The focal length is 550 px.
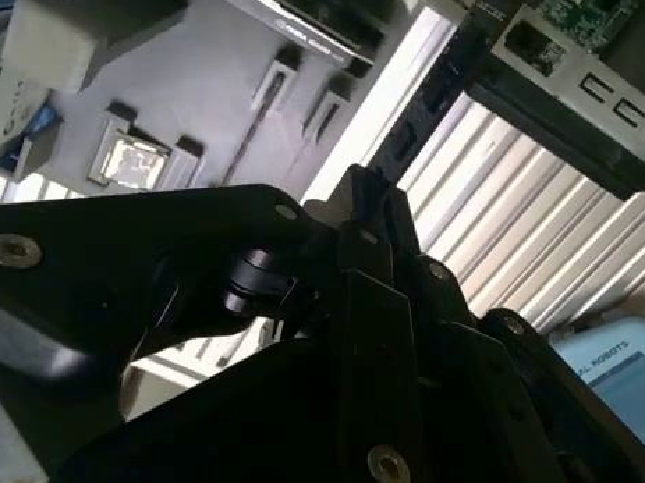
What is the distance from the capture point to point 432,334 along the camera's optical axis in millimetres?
102

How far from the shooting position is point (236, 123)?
1.155 ft

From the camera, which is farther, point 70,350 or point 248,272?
point 248,272

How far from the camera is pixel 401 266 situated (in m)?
0.122

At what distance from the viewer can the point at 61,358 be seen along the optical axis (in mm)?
68

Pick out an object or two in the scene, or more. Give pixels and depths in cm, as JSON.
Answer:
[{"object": "ram", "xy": [442, 82], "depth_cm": 14.2}]

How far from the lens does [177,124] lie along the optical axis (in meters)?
0.355

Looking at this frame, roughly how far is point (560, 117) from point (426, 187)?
18.3 cm

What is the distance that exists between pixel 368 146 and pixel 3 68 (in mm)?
210

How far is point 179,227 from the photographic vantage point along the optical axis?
0.092 meters

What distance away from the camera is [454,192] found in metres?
0.378

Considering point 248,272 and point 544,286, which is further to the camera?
point 544,286

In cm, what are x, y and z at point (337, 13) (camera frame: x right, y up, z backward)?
(0.8, 11.9, -28.2)

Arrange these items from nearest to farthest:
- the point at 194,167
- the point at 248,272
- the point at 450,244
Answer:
the point at 248,272 < the point at 194,167 < the point at 450,244

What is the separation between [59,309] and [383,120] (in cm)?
30.6

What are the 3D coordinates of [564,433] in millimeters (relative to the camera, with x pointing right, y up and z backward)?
(42, -33, -94)

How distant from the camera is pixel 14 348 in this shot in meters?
0.068
